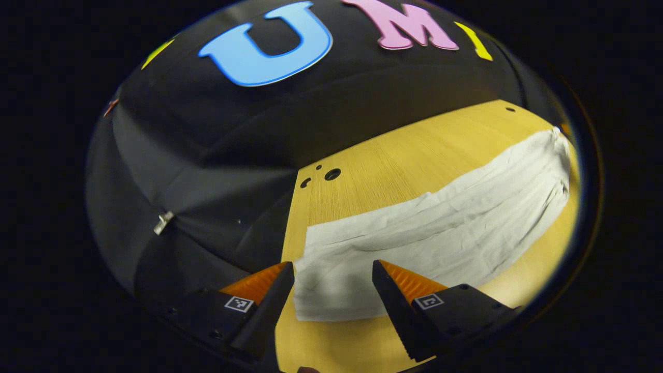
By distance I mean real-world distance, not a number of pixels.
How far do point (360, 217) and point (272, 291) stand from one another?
0.244 metres

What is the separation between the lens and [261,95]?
1.175 ft

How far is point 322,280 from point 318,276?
1.1 centimetres

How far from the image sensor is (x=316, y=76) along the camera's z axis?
0.331 m

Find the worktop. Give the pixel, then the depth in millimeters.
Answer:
[393,155], 439 millimeters

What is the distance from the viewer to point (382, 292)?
0.342 feet

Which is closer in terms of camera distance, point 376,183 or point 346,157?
point 376,183

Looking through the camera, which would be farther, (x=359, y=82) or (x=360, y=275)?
(x=359, y=82)

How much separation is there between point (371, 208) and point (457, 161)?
0.252 metres

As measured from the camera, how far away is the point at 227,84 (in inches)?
12.02

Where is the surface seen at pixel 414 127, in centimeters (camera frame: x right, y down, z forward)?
(29.4, -24.8, 49.4)

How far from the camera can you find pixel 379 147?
0.508 metres

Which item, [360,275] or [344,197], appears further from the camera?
[344,197]

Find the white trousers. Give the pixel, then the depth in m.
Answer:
(440, 228), 0.201 m

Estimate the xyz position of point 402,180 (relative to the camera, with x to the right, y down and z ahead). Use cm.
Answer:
(16.1, -2.5, 34.8)

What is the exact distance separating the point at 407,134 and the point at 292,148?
0.396 metres

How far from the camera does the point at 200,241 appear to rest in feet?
1.429

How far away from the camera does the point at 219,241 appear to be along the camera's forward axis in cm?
50.0

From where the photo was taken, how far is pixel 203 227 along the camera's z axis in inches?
18.33
